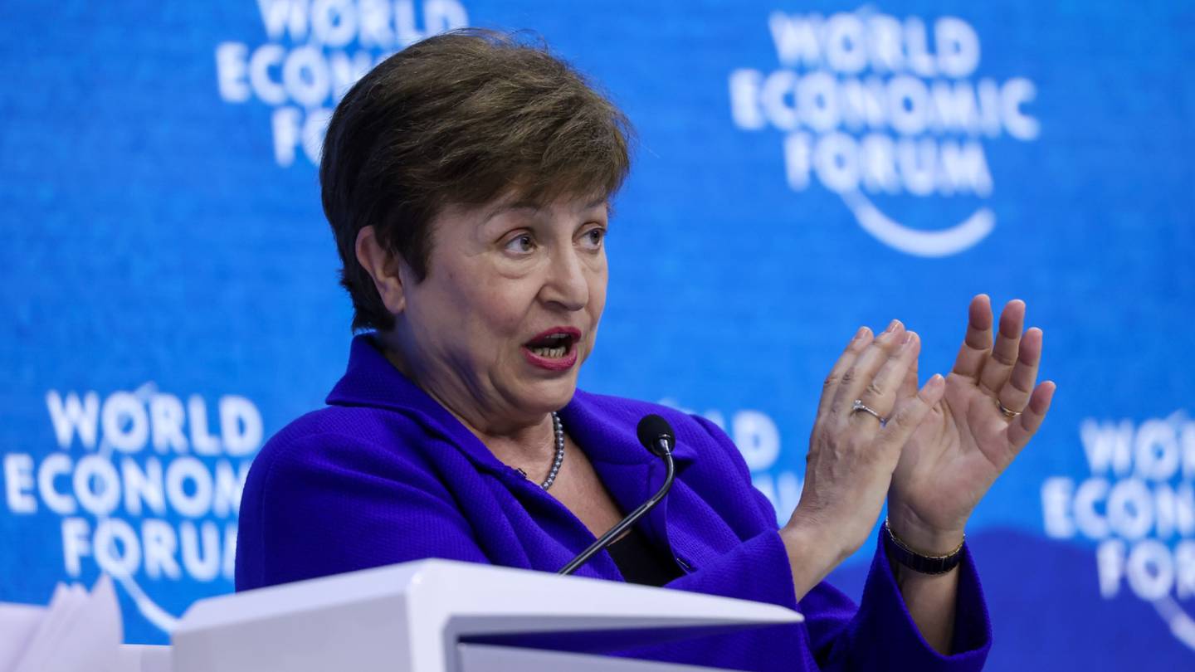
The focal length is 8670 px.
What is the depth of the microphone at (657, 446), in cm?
554.6
